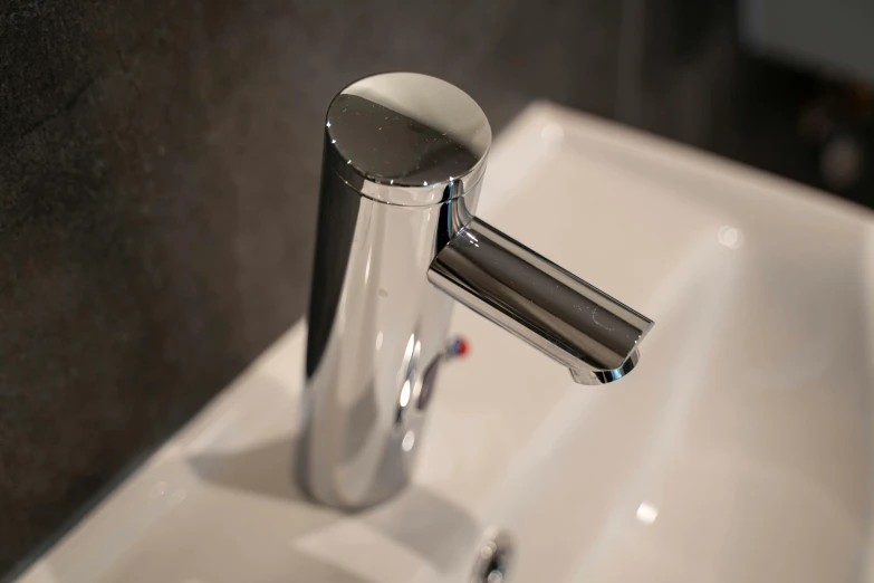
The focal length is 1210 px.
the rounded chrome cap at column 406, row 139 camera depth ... 36.8 centimeters.
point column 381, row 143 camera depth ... 36.5 centimeters.
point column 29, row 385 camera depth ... 41.3 centimeters.
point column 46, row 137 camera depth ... 38.3 centimeters.
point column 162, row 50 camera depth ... 41.0 centimeters.
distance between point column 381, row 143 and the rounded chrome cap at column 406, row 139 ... 0.8 centimeters.
